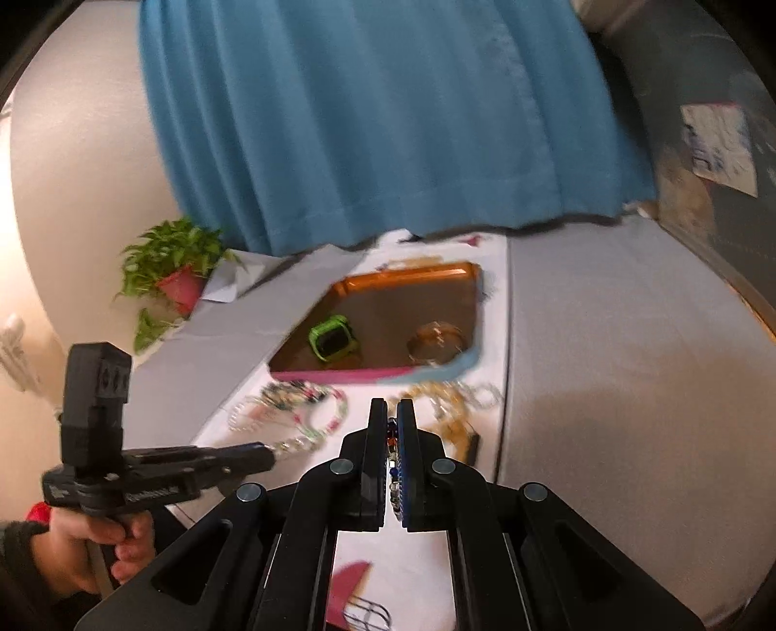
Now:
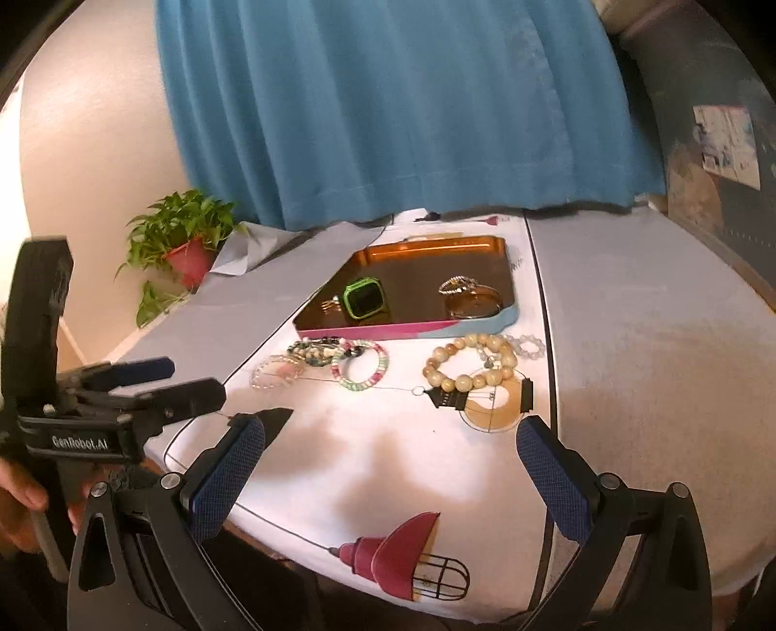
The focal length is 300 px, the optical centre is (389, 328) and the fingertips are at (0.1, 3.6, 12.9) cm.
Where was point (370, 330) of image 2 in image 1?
[333, 374]
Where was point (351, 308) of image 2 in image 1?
[318, 351]
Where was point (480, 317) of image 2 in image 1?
[437, 363]
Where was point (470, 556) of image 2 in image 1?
[394, 604]
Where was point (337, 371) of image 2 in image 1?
[298, 418]
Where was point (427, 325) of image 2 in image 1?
[386, 371]
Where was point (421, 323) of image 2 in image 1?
[380, 369]
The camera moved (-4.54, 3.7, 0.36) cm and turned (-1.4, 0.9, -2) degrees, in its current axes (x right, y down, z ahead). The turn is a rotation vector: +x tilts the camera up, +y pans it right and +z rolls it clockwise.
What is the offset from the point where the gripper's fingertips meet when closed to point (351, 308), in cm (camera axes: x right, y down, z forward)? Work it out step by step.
Match in image 1: (318, 351)
Lens distortion: small
With the camera's turn undone = (318, 351) rotated by (1.4, -0.9, 2) degrees = (312, 341)
Shift in x = 312 - 351 = -39 px
Pixels from centre = 312 - 389 = -77 px
Depth = (focal length * move right - pixels from centre * move ahead) / shift = (300 * (-4.54) - (-77) * 0.36) / (-39) = (-1362 - (-27.72)) / (-39) = -1334.28 / (-39) = 34.2 cm
Right of the camera = (x - centre x) * depth / focal length = (351 - 389) * 34.2 / 300 = -4.3 cm
Down from the camera = (y - centre y) * depth / focal length = (308 - 328) * 34.2 / 300 = -2.3 cm
From the fingertips = (right, down, depth) - fingertips = (-4.3, -2.3, 34.2) - (0.1, 3.6, 12.9) = (-4.4, -5.9, 21.3) cm
Between the fingers? no
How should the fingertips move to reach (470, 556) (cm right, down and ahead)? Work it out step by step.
Match in image 1: (394, 604)
Lens distortion: too large to triangulate
Depth: about 11.4 cm
Right of the camera: about 4.1 cm
Down from the camera: about 11.4 cm
From the fingertips = (right, down, depth) - fingertips = (4.1, 11.4, 11.4) - (0.1, 3.6, 12.9) = (4.0, 7.8, -1.5) cm
Between the fingers? no
